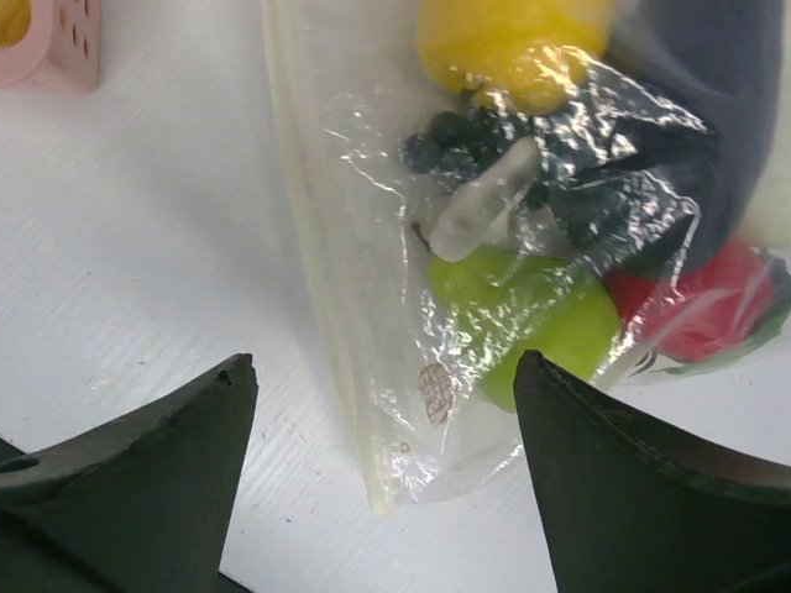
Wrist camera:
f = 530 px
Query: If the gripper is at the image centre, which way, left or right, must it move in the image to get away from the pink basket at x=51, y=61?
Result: Right.
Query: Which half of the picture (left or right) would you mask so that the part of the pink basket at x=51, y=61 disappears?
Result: Left.
